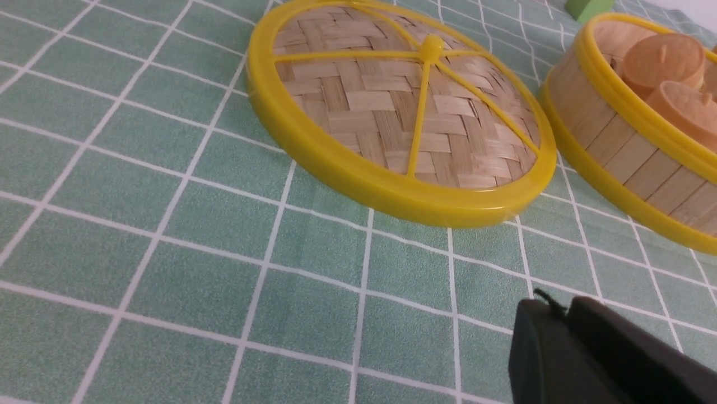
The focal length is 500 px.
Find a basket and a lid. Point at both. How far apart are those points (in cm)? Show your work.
Basket: at (641, 161), depth ~ 33.7 cm
Lid: at (419, 105), depth ~ 29.8 cm
Difference across the image ~ 15.4 cm
Depth difference = 33.7 - 29.8 = 3.9 cm
Total distance = sqrt(difference across the image**2 + depth difference**2) = sqrt(15.4**2 + 3.9**2) = 15.9 cm
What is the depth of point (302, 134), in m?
0.267
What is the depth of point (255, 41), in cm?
30.8
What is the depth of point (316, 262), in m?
0.235
